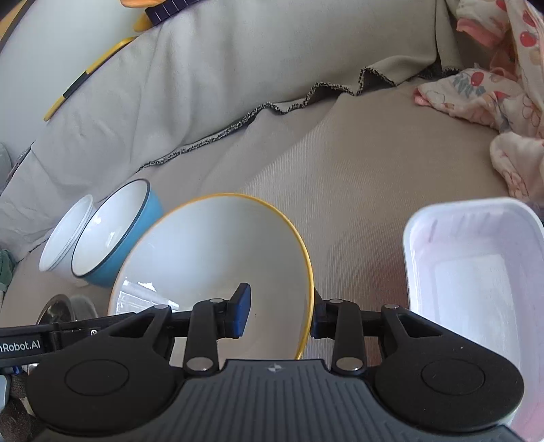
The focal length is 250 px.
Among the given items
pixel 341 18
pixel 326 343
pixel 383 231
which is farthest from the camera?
pixel 341 18

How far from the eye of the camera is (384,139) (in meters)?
0.263

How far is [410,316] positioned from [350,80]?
447 mm

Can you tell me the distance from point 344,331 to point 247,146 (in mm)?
329

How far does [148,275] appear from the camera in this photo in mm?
155

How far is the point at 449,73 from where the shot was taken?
30.3cm

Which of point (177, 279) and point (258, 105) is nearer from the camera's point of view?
point (177, 279)

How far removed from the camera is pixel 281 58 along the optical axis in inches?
14.86

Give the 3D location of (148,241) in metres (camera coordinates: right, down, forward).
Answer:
(-0.086, 0.008, 0.156)

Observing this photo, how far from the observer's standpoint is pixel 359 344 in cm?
6.4

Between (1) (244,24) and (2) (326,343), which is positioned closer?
(2) (326,343)

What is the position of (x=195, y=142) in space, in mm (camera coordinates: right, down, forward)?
(-167, -183, 490)

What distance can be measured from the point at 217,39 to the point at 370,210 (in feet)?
1.320

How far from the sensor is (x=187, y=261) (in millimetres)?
162

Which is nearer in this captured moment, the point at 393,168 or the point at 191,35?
the point at 393,168

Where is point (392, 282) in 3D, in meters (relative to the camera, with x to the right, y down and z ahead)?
(0.084, 0.038, 0.165)

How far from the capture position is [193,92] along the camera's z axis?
0.414 meters

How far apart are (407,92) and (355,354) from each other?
0.404 m

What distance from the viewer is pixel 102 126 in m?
0.445

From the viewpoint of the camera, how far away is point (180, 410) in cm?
4.0

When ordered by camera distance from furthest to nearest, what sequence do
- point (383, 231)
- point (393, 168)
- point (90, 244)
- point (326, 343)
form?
1. point (90, 244)
2. point (393, 168)
3. point (383, 231)
4. point (326, 343)

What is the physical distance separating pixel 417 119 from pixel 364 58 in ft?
0.643

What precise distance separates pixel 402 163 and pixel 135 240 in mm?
272
